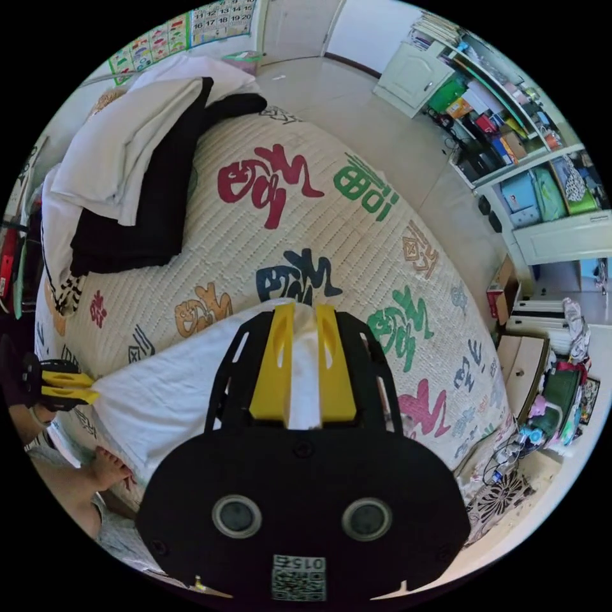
Point <403, 225> lies at roughly 9.4 inches from the camera.
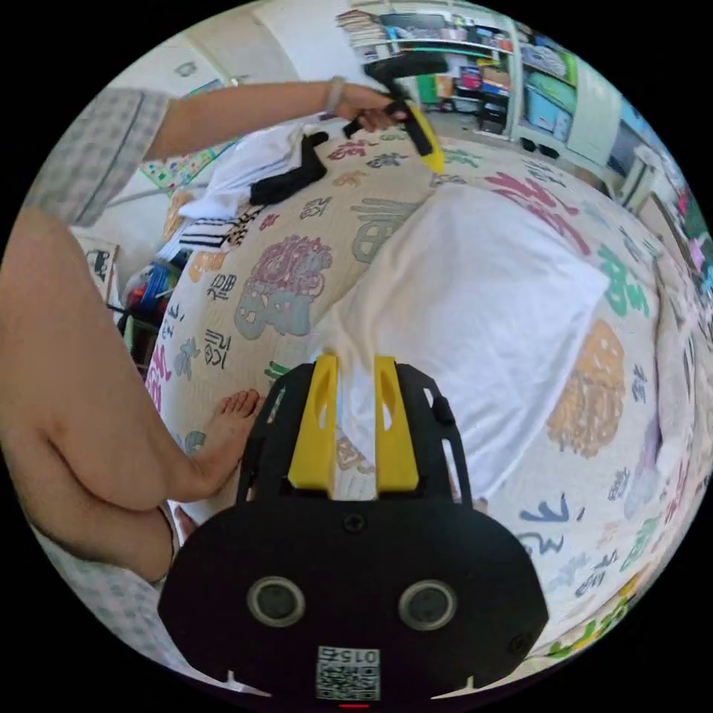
Point <512, 314> lies at roughly 7.7 inches from the camera.
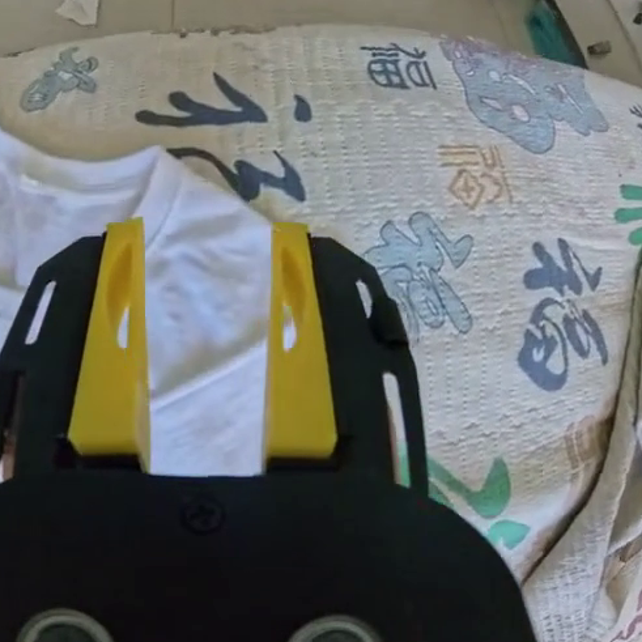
Point <373, 8> lies at roughly 29.3 inches from the camera.
